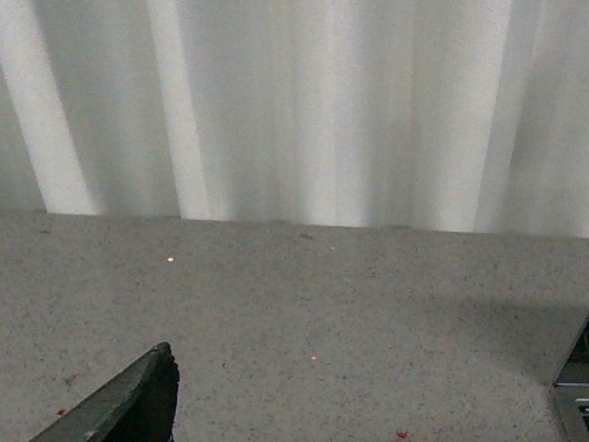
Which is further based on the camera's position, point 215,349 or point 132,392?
point 215,349

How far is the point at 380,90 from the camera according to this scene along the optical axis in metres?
0.57

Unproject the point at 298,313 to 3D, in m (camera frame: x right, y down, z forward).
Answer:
(0.004, 0.083, 0.511)

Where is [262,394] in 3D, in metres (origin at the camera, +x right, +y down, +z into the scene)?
(-0.024, 0.129, 0.426)

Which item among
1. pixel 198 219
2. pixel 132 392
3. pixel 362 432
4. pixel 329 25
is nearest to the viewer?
pixel 132 392

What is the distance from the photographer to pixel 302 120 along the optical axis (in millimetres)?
591

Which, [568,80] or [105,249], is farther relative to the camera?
[105,249]

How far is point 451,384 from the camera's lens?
0.43 metres

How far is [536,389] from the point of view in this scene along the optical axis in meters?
0.42

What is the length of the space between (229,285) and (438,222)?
247 millimetres

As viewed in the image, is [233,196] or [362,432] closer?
[362,432]

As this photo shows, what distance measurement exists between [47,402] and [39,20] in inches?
14.04

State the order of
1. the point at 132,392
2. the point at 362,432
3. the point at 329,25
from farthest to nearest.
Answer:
the point at 329,25, the point at 362,432, the point at 132,392

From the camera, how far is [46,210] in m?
0.69

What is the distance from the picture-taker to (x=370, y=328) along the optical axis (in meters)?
0.49

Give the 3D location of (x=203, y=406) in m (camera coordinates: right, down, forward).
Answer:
(-0.065, 0.135, 0.417)

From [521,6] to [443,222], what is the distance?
0.24m

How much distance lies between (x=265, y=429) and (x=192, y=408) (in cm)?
5.8

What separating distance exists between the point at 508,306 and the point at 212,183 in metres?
0.33

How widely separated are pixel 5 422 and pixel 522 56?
52.4cm

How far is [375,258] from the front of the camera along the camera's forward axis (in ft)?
1.94

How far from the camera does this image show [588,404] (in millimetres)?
401

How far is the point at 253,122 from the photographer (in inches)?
24.28
